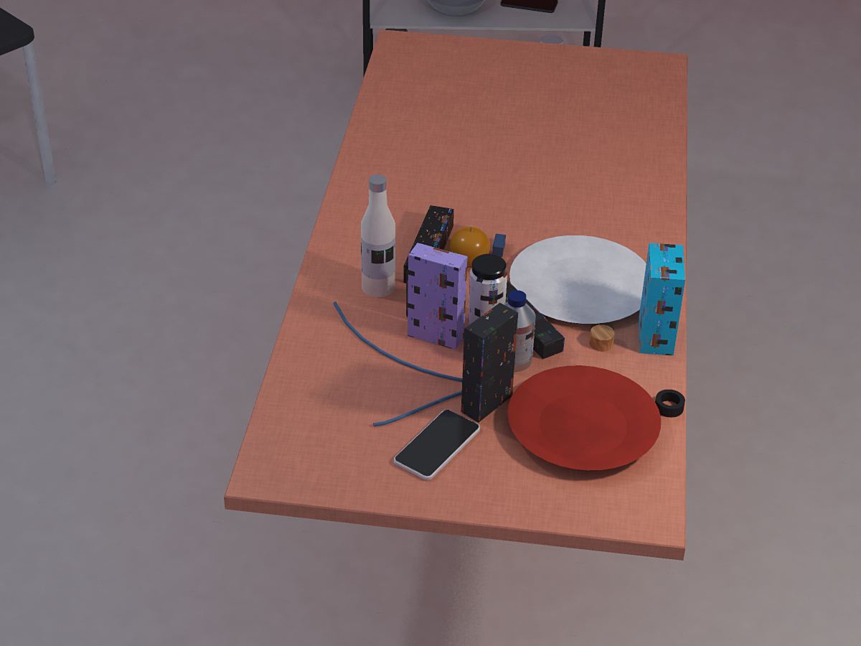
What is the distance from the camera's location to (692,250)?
3911 millimetres

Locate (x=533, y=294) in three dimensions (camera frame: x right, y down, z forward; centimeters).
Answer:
(18.2, -5.0, 265.7)

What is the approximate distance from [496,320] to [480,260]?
214mm

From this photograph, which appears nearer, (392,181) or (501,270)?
(501,270)

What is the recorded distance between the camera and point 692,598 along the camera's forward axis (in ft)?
9.859

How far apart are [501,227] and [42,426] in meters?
1.203

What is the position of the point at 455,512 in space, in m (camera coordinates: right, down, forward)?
(0.037, 0.286, 2.262)

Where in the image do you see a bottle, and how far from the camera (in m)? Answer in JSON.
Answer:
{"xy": [378, 242], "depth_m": 2.585}

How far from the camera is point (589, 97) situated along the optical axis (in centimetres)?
320.1

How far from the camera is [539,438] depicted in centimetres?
237.7

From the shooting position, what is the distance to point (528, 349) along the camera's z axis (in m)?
2.492

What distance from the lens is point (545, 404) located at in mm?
2445

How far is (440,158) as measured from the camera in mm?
3008

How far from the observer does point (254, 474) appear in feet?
7.600

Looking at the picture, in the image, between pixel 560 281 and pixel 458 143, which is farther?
pixel 458 143

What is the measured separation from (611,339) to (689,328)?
1.161m

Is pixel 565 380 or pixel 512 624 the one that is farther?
pixel 512 624

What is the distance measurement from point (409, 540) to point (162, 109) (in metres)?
1.835
